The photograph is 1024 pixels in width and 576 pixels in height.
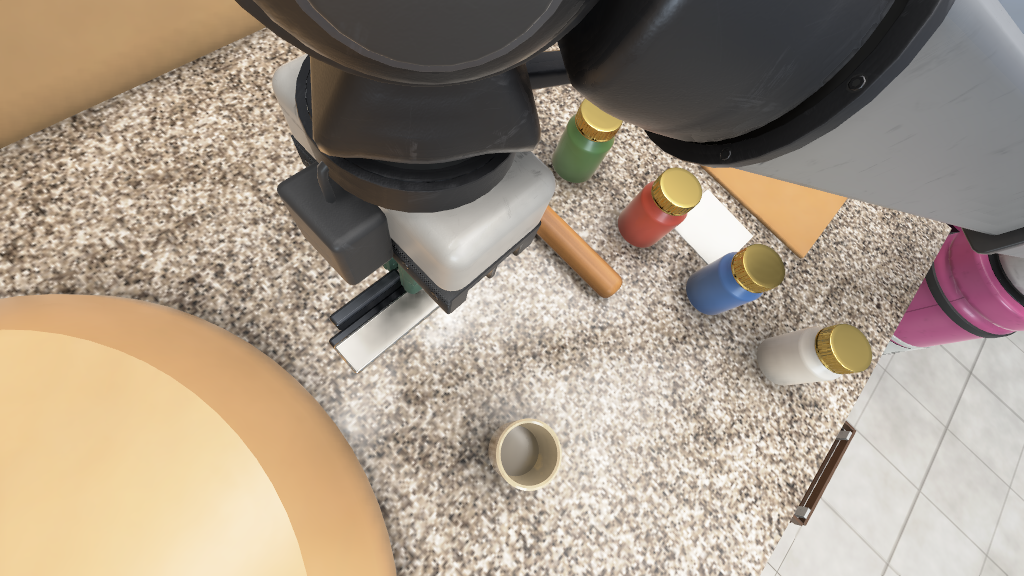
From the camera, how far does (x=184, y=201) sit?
447 millimetres

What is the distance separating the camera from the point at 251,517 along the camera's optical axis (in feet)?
0.968

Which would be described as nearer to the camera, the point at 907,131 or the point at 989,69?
the point at 989,69

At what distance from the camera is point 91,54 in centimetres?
42.4

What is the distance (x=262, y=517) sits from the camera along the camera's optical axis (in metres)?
0.296

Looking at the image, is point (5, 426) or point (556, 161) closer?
point (5, 426)

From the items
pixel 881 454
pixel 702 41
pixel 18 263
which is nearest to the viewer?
pixel 702 41

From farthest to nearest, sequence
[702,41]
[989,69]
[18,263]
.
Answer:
1. [18,263]
2. [989,69]
3. [702,41]

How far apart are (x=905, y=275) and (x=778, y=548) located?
1.145 m

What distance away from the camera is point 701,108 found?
0.331ft

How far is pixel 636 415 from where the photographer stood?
0.471 meters

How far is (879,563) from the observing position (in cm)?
138.6

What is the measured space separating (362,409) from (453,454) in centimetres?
10.1

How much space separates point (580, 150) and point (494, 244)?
38.8 centimetres

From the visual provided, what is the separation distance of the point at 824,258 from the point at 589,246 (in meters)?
0.366

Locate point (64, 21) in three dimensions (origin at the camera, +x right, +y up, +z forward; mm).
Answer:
(-416, 248, 391)

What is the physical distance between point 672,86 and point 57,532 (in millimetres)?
427

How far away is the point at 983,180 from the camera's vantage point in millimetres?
197

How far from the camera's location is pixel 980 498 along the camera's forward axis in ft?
5.044

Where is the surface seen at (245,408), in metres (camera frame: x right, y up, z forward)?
(-0.209, -0.094, 0.330)

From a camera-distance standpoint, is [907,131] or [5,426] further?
[5,426]

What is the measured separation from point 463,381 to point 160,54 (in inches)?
19.53

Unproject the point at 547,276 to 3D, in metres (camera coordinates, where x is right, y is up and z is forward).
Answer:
(0.042, 0.014, 0.502)
